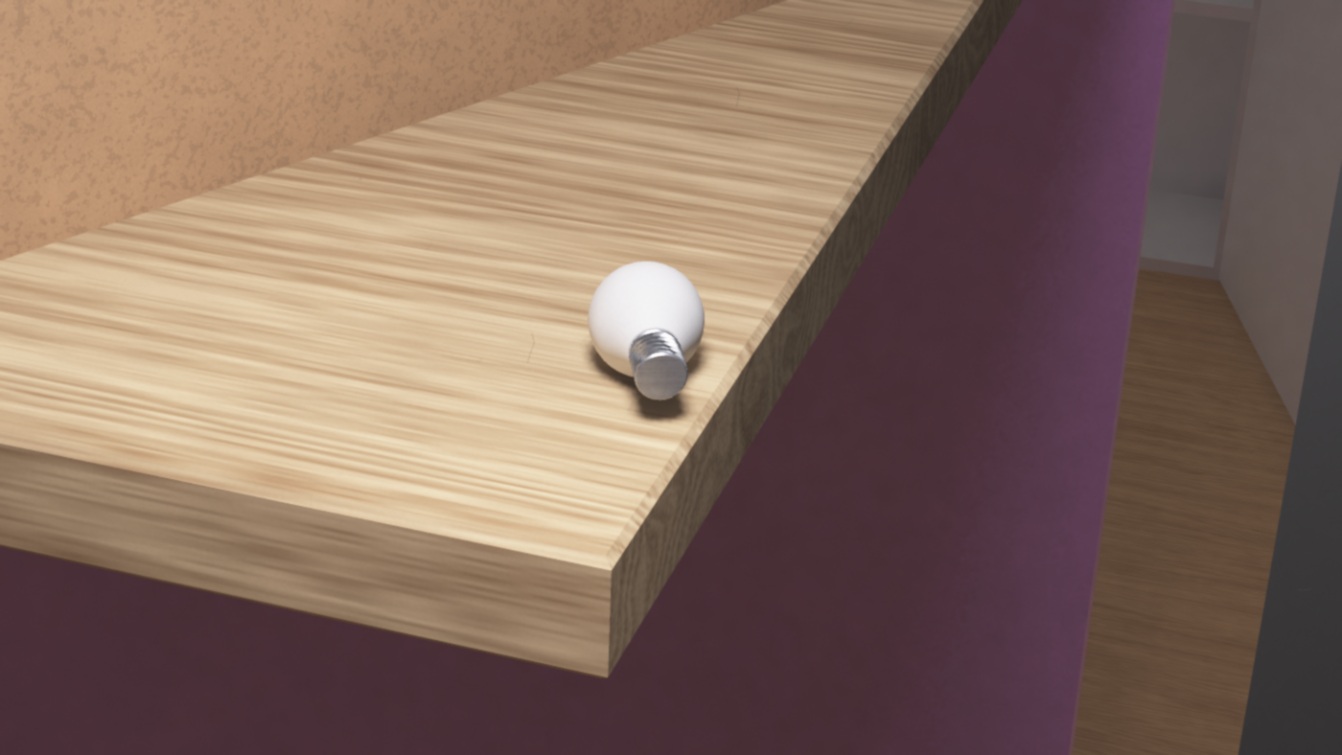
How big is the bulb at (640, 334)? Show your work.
Actual size ≈ 2.6 cm
Opposite edges: (626, 374), (665, 266)
Size in pixels = √((665 − 626)² + (374 − 266)²) = 115 px
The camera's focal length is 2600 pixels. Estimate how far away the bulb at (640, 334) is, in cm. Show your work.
Depth = focal length × actual size ÷ size in pixels = 2600 × 2.6 ÷ 115 = 58.8 cm
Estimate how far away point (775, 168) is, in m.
0.70
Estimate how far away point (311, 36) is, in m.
0.68
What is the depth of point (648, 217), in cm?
66.7
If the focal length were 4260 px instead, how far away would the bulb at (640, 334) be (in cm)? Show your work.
Depth = focal length × actual size ÷ size in pixels = 4260 × 2.6 ÷ 115 = 96.3 cm
